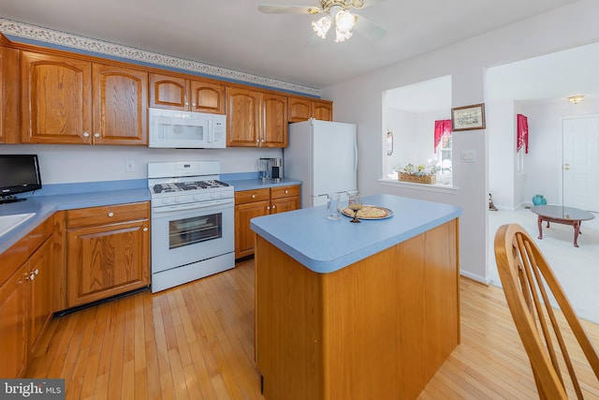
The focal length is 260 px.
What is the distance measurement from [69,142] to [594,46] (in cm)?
526

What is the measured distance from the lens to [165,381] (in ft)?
4.86

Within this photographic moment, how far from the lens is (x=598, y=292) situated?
2.28 metres

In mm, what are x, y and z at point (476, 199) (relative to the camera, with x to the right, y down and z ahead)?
(1753, -9, 2553)

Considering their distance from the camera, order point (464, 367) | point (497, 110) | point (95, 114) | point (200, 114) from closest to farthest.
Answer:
point (464, 367), point (95, 114), point (200, 114), point (497, 110)

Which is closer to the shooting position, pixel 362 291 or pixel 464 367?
pixel 362 291

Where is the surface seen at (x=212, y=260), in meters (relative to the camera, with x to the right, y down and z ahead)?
(-0.92, 0.65, 2.76)

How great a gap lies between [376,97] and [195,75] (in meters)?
2.23

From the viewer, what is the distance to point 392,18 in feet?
7.01

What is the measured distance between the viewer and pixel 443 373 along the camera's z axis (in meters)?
1.53

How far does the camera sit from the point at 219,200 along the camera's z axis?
9.02 ft

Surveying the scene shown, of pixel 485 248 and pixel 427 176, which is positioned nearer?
pixel 485 248

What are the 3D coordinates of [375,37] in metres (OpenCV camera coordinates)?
(0.51, -1.09, 1.73)

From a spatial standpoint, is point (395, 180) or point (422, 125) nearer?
point (395, 180)

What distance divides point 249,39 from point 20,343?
9.04 feet

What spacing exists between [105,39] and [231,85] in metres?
1.23

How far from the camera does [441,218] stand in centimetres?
144

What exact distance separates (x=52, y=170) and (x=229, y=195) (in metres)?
1.58

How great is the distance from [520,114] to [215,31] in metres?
6.51

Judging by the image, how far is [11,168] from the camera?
6.67 feet

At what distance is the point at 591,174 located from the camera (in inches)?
208

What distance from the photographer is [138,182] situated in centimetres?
279

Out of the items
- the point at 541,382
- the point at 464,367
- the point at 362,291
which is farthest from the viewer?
the point at 464,367
